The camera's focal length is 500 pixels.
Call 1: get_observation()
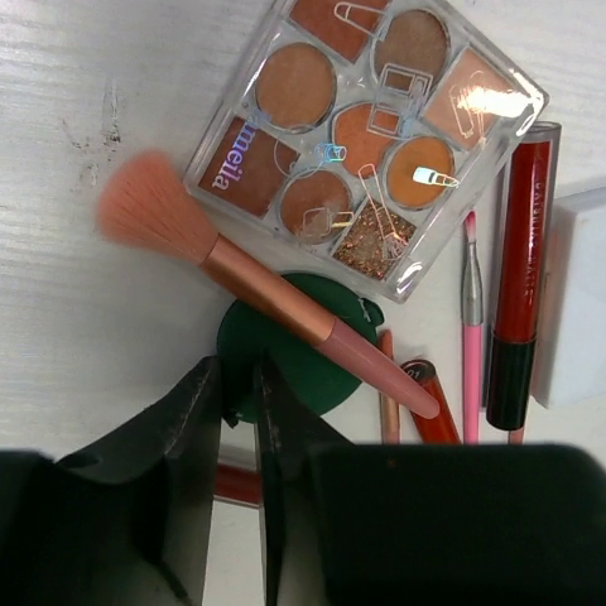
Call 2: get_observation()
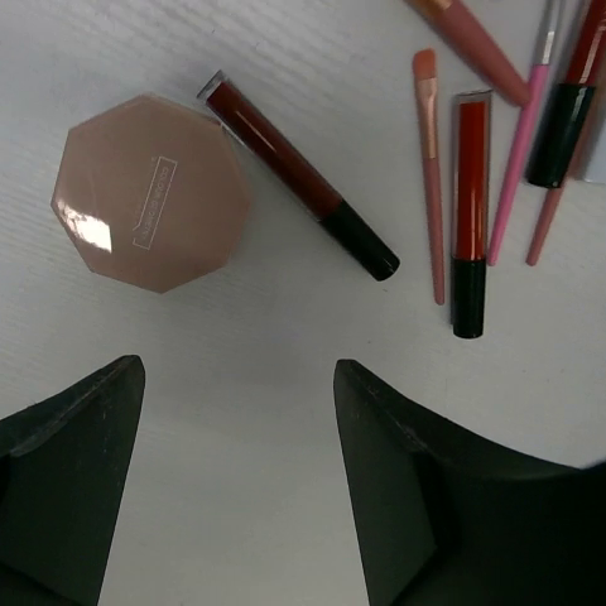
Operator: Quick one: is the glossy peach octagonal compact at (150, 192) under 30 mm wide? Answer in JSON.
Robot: {"estimate": false}
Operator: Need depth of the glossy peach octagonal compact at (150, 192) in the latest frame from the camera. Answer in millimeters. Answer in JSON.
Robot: {"estimate_mm": 164}
